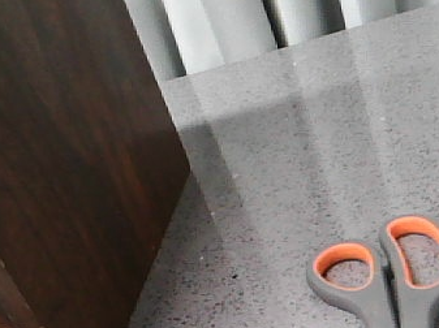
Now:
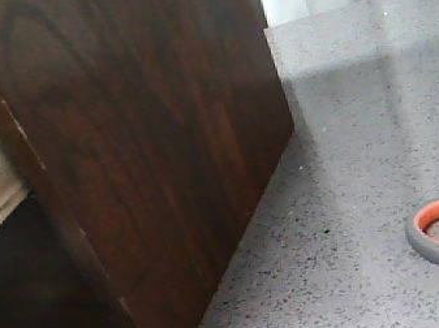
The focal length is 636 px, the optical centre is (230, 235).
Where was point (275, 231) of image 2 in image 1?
[185, 276]
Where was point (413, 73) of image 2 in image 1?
[318, 121]
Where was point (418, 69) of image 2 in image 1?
[323, 118]
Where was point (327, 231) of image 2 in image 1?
[235, 276]
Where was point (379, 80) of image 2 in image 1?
[287, 128]
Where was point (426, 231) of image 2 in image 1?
[325, 274]
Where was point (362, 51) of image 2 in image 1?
[273, 99]
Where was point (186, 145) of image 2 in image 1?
[93, 195]
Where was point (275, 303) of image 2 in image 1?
out of view
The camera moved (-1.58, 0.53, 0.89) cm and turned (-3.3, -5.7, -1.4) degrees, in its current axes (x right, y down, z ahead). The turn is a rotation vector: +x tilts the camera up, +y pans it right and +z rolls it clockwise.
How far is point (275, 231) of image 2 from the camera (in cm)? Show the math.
Same point in image 1: (185, 276)
Lens distortion: small
Corrected for the turn = (185, 276) rotated by (3.3, 5.7, 1.4) degrees = (248, 239)
Disparity in x = 248 - 275 = -27 px
Pixels from centre = 248 - 230 = 18 px
Depth = (focal length * move right - pixels from centre * move ahead) / disparity = (636 * (-1.58) - 18 * 0.89) / (-27) = (-1004.88 - 16.02) / (-27) = -1020.9 / (-27) = 37.8 cm
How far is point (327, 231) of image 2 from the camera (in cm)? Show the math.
Same point in image 1: (235, 276)
Lens distortion: small
Corrected for the turn = (235, 276) rotated by (3.3, 5.7, 1.4) degrees = (298, 240)
Disparity in x = 298 - 327 = -29 px
Pixels from centre = 298 - 230 = 68 px
Depth = (focal length * move right - pixels from centre * move ahead) / disparity = (636 * (-1.58) - 68 * 0.89) / (-29) = (-1004.88 - 60.52) / (-29) = -1065.4 / (-29) = 36.7 cm
